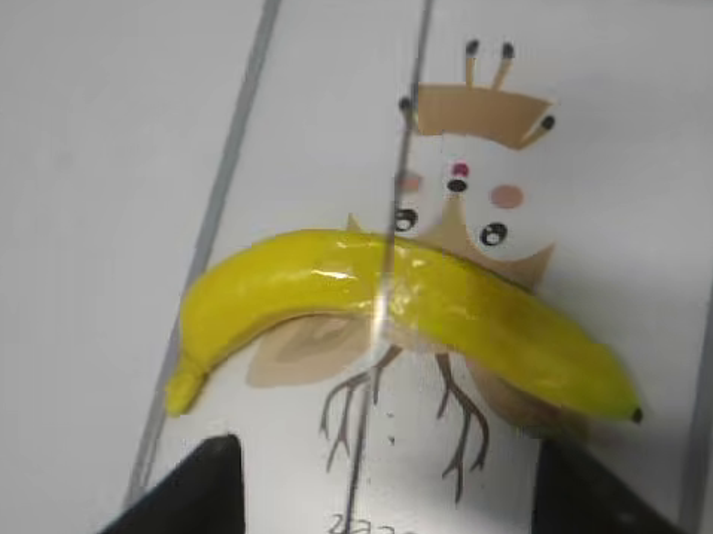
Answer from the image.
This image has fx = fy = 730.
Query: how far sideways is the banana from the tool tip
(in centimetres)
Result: 3.3 cm to the left
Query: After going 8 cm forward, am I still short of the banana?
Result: Yes
